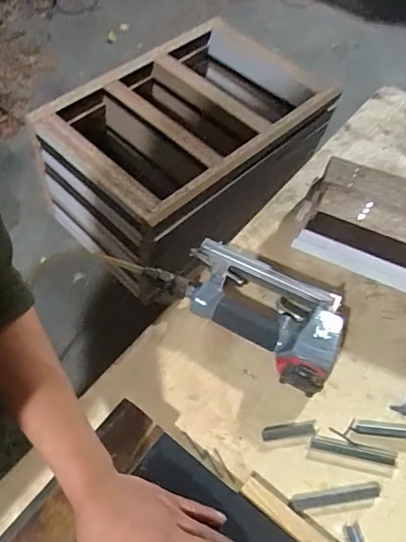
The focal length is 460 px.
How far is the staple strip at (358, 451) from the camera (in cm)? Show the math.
Opposite edges: (310, 441), (396, 460)
Actual size ≈ 9.4 cm
Size in pixels = √((396 − 310)² + (460 − 441)²) = 88 px
Depth = focal length × actual size ÷ size in pixels = 460 × 9.4 ÷ 88 = 49.1 cm
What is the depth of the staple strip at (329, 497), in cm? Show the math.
Opposite edges: (288, 505), (381, 489)
Actual size ≈ 9.5 cm
Size in pixels = √((381 − 288)² + (505 − 489)²) = 94 px
Depth = focal length × actual size ÷ size in pixels = 460 × 9.5 ÷ 94 = 46.5 cm
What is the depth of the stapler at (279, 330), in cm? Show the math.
Opposite edges: (145, 268), (336, 363)
Actual size ≈ 25.4 cm
Size in pixels = √((336 − 145)² + (363 − 268)²) = 213 px
Depth = focal length × actual size ÷ size in pixels = 460 × 25.4 ÷ 213 = 54.9 cm
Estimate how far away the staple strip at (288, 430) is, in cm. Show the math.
Opposite edges: (261, 434), (315, 428)
Actual size ≈ 5.9 cm
Size in pixels = √((315 − 261)² + (434 − 428)²) = 54 px
Depth = focal length × actual size ÷ size in pixels = 460 × 5.9 ÷ 54 = 50.3 cm
